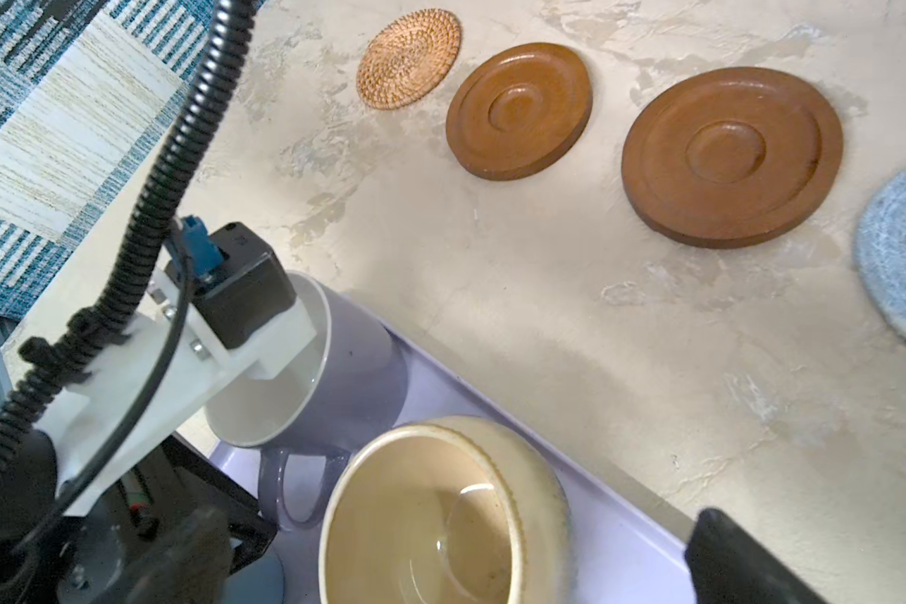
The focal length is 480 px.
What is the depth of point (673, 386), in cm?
24.4
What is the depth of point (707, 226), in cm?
25.9
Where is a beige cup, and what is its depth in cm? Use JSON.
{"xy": [433, 557], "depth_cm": 23.9}
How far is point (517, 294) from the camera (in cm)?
30.0
